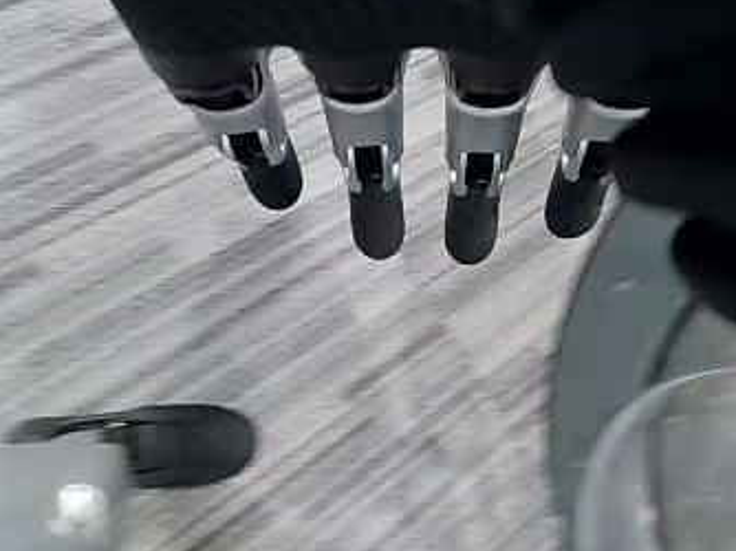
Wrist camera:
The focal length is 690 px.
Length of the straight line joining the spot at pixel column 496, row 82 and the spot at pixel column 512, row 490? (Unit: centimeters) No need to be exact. Estimated: 55 cm.
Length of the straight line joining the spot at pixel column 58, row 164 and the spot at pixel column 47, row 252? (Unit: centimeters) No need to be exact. Estimated: 7 cm.
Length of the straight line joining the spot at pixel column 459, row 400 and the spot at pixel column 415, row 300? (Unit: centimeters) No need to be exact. Estimated: 10 cm.
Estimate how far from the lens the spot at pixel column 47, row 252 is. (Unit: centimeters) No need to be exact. The camera is 54 cm from the spot at pixel column 47, row 252.
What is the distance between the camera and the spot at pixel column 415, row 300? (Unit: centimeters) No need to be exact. The depth is 62 cm.
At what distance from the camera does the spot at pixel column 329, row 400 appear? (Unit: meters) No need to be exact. Maybe 0.58 m.
